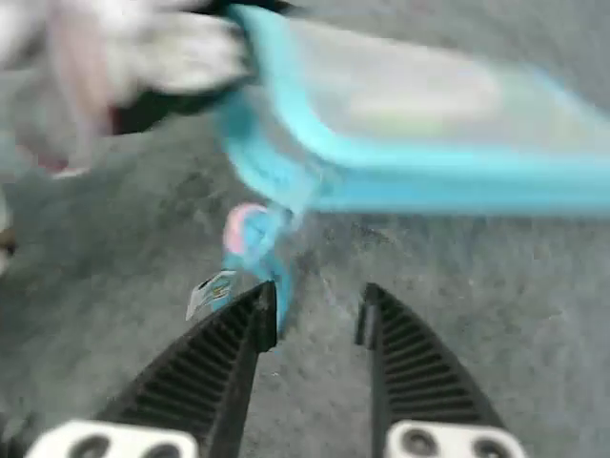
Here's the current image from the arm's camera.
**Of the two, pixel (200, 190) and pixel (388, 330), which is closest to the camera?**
pixel (388, 330)

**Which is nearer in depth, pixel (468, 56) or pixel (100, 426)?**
pixel (100, 426)

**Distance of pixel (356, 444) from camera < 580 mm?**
yes

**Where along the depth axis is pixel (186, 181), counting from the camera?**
~253 mm

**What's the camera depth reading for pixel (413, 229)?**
~270 mm

